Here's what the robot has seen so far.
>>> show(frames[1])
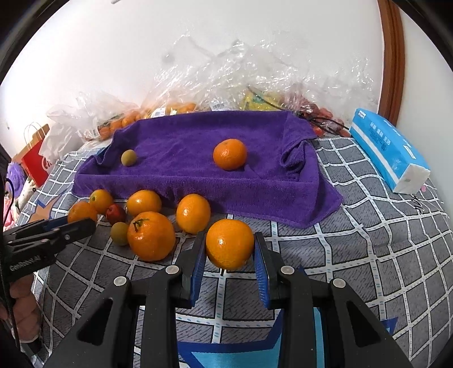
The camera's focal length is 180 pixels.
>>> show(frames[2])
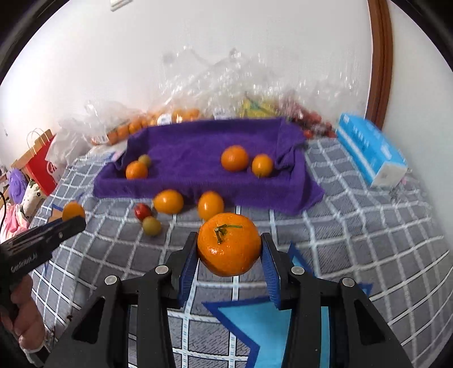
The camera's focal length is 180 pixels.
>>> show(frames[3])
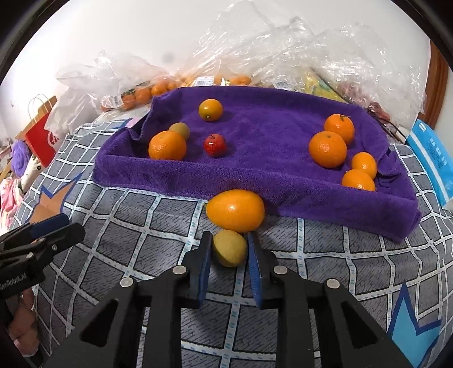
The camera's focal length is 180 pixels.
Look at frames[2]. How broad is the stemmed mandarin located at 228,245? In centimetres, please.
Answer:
3.9cm
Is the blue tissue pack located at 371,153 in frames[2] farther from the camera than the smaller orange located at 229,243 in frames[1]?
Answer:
Yep
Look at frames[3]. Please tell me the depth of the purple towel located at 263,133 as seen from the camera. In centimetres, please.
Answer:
20.7cm
